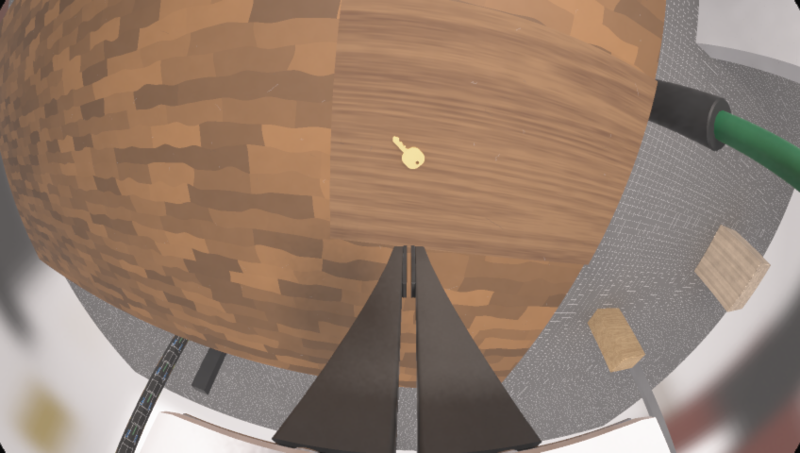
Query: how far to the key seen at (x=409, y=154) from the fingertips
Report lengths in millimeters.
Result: 189 mm.
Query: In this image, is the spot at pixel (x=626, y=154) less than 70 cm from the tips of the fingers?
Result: yes
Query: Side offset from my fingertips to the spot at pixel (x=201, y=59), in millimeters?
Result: Estimate: 245 mm to the left.
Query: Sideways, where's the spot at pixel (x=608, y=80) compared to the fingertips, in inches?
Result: Roughly 9.2 in to the right for the spot at pixel (x=608, y=80).
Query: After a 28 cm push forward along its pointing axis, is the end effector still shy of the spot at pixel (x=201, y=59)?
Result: no
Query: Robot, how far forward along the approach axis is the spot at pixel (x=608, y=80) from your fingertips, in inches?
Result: About 7.3 in, forward only.
